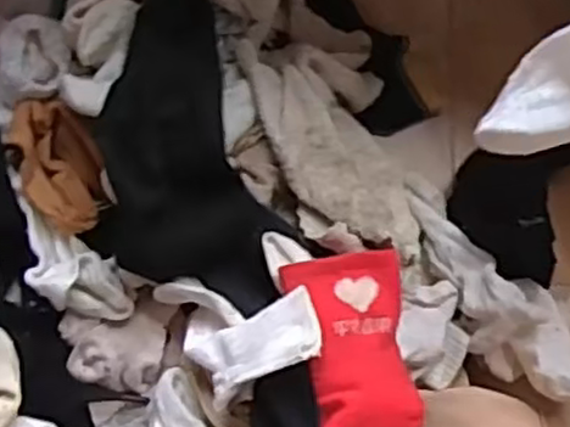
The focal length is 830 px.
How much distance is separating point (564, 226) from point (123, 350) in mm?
375

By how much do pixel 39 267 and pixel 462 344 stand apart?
0.308 m

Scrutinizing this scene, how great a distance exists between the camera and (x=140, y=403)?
623 mm

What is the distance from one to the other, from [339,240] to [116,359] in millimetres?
186

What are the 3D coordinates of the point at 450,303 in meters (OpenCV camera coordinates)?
(0.117, 0.064, 0.612)

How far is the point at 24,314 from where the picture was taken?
0.600 m

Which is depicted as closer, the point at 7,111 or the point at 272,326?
the point at 272,326

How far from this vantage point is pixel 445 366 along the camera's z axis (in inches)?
24.16

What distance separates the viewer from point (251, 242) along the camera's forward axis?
1.884ft

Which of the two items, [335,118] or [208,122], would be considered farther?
[335,118]

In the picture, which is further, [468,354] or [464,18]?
[464,18]

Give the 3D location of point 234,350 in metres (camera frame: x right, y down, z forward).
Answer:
(-0.033, 0.089, 0.544)

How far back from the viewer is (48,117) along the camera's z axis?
1.980ft

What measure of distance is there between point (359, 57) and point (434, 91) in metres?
0.075

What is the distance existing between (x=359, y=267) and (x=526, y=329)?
0.460 ft

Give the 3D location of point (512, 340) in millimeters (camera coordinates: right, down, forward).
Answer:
(163, 91, 622)

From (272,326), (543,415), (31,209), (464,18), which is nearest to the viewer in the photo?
(272,326)

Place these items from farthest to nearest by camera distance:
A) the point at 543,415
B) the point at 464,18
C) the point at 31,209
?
the point at 464,18
the point at 543,415
the point at 31,209

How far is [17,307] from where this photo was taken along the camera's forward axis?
60.6 centimetres

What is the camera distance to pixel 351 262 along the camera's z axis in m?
0.566

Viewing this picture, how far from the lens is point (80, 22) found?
1.880 ft

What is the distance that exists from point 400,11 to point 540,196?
0.207 meters

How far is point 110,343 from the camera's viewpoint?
0.609 m
